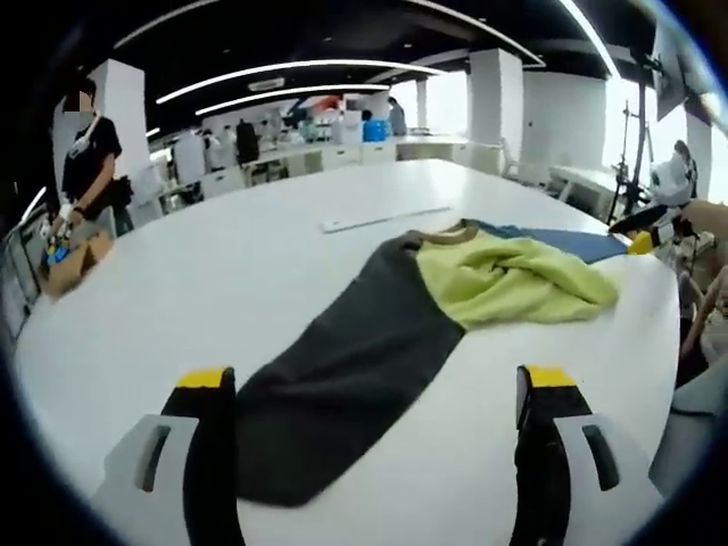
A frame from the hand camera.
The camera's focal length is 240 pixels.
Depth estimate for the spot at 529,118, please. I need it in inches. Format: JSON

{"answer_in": 136.9}

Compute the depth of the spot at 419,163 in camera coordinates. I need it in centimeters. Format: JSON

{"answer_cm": 100.5}

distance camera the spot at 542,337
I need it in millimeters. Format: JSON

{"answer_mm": 198}

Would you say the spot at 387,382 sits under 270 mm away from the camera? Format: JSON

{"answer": true}

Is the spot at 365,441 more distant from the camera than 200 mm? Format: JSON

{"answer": false}

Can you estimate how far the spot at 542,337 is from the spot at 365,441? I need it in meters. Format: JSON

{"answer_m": 0.196}

